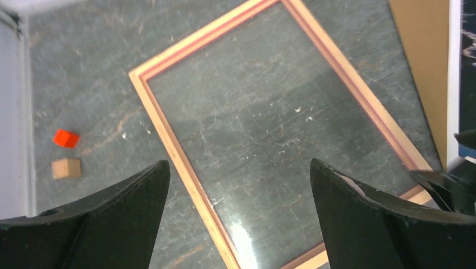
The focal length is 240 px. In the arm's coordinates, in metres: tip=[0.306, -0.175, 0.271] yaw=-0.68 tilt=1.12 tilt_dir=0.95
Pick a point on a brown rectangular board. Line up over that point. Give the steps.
Brown rectangular board: at (401, 139)
Going straight down, the gripper lands at: (258, 183)
Gap right in the picture ≈ 0.228 m
Gap up in the picture ≈ 0.065 m
Picture right, in the arm's axes = (cos(yaw), sin(yaw)) = (cos(-0.68), sin(-0.68)) = (0.778, -0.629)
Picture up, in the arm's axes = (-sin(yaw), cos(yaw)) = (0.629, 0.778)
Move = gap right × picture right + gap up × picture up = 0.228 × (0.778, -0.629) + 0.065 × (0.629, 0.778) = (0.218, -0.093) m
New position = tip + move = (0.306, -0.175) + (0.218, -0.093) = (0.524, -0.268) m
Distance to move = √(0.218² + (-0.093)²) = 0.237 m
Lined up before moving (within 0.02 m)? 0.237 ≥ 0.02, so no
